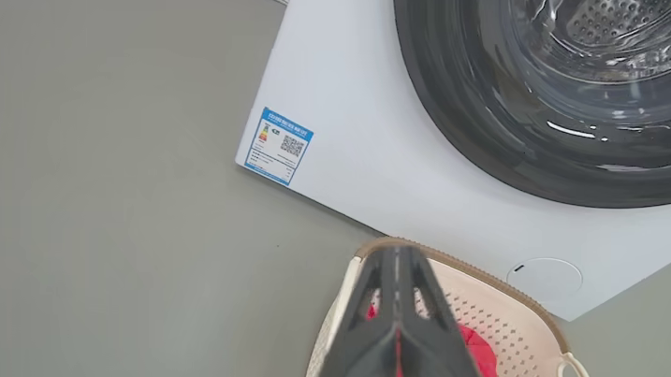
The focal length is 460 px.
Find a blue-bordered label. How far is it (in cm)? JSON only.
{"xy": [282, 138], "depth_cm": 66.5}
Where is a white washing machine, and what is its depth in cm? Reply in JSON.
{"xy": [594, 45], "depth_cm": 52.5}
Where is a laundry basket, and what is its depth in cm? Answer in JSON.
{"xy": [494, 310], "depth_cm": 61.8}
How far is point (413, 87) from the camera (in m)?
0.563
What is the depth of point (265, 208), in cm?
68.8
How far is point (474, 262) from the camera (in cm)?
75.4
